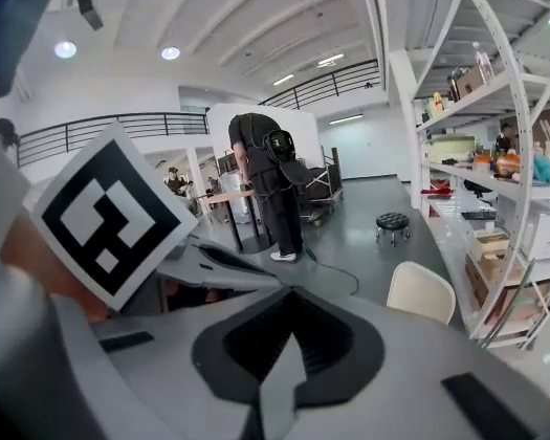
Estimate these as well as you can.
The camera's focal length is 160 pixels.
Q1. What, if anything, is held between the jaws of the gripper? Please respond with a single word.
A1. Nothing

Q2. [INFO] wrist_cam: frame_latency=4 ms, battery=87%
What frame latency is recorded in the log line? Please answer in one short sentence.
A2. The recorded frame latency is 4 ms.

Q3. What is the distance between the camera and the white chair near column 421, row 290 in centimeters?
A3. The camera sees the white chair near column 421, row 290 at a depth of 27 centimeters.

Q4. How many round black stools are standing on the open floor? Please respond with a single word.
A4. One

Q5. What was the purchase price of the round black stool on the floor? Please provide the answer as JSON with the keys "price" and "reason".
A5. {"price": null, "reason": "The purchase price cannot be determined from the photo."}

